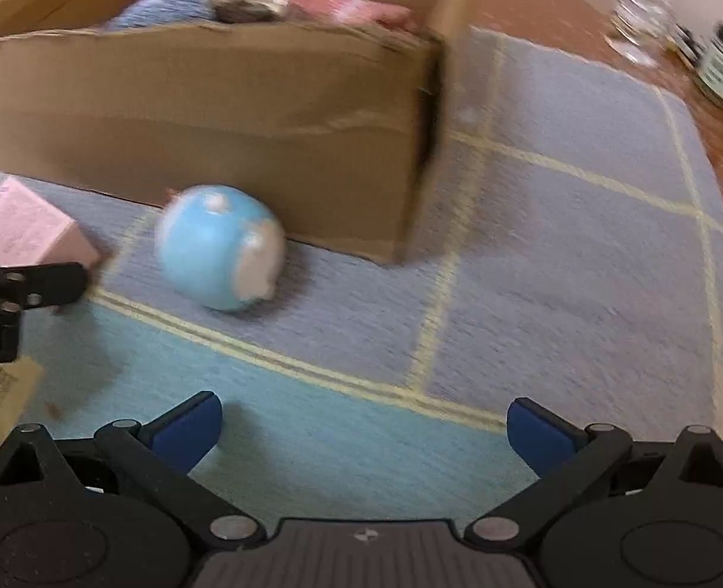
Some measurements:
Query: distance the pink box at 28,232 and the surface at 531,308
Result: A string stretched from the pink box at 28,232 to the surface at 531,308 would measure 0.222 meters.
Query: How far away does the surface at 91,117 sit from the point where this was shot?
Result: The z-distance from the camera to the surface at 91,117 is 0.145 meters.
Query: Can you tell how far the pink box at 28,232 is from the camera?
Result: The image puts the pink box at 28,232 at a depth of 0.156 meters.
